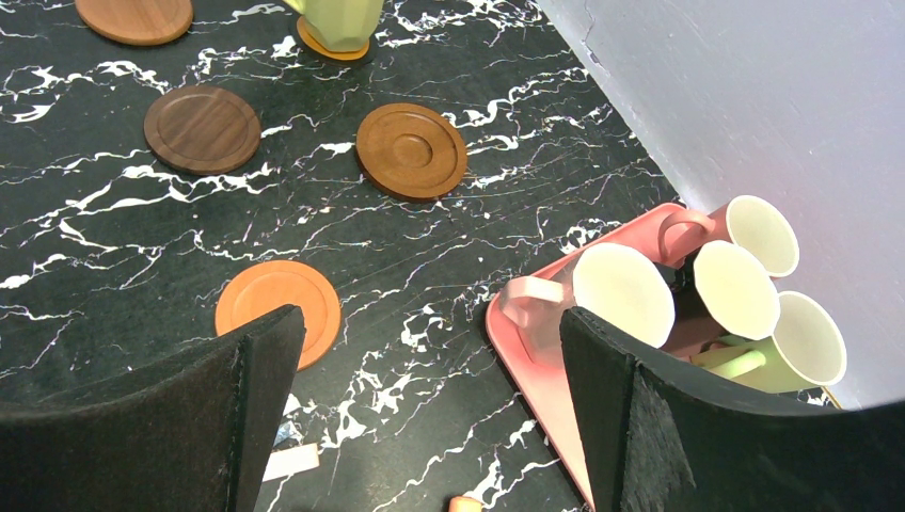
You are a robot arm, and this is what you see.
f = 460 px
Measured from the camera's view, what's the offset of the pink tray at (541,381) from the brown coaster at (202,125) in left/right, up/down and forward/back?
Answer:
29.1 cm to the right, 22.0 cm down, 1.0 cm forward
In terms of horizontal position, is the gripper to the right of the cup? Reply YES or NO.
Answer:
NO
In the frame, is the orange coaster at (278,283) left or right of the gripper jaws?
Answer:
Left
